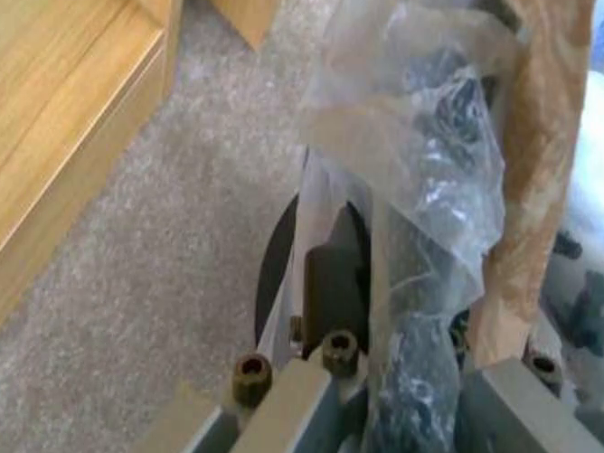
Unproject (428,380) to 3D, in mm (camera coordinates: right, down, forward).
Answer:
(29, 26, 97)

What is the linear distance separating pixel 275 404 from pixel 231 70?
15.05 inches

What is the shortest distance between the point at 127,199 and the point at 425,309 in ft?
1.09

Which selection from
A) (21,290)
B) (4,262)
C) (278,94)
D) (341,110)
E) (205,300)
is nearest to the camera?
(341,110)

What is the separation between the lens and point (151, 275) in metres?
0.38

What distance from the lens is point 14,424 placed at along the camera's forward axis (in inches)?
12.89

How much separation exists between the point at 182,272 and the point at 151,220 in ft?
0.14

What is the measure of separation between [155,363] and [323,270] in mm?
288

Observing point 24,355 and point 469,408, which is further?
point 24,355

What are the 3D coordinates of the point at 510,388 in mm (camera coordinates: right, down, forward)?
(43, 25, 87)

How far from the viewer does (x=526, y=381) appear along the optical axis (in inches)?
3.51

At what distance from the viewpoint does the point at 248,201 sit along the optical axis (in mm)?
425

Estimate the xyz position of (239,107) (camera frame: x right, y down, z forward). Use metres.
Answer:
(-0.061, -0.087, 0.436)

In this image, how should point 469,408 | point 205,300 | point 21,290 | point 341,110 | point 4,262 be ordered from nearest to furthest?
point 469,408, point 341,110, point 4,262, point 21,290, point 205,300

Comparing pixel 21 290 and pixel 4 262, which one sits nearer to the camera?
pixel 4 262

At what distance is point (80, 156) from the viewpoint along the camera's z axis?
0.30 meters

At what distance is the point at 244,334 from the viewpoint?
1.306 feet

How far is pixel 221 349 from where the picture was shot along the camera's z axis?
0.39 m

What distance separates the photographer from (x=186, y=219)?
401 mm

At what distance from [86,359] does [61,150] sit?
5.41 inches

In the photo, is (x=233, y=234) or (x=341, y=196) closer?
(x=341, y=196)

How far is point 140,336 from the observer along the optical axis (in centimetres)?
36.9

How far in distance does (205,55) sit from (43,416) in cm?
27.0
